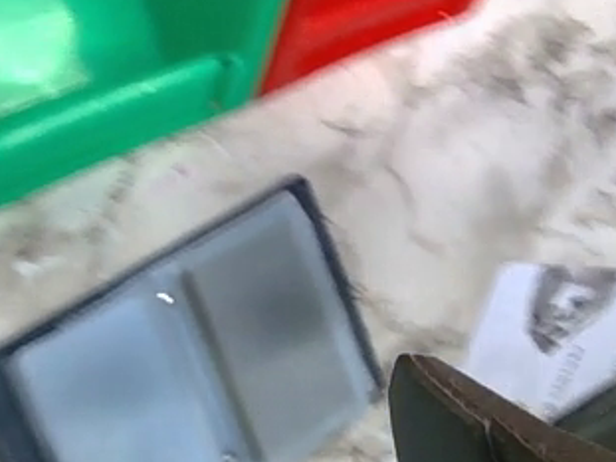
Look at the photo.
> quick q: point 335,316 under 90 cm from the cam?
yes
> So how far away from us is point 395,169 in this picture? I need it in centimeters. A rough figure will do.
approximately 39 cm
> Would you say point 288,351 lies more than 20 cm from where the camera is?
yes
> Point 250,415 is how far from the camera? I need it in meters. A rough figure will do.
approximately 0.33 m
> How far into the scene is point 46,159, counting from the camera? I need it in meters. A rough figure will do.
approximately 0.25 m
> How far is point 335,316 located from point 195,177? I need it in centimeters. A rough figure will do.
approximately 8 cm
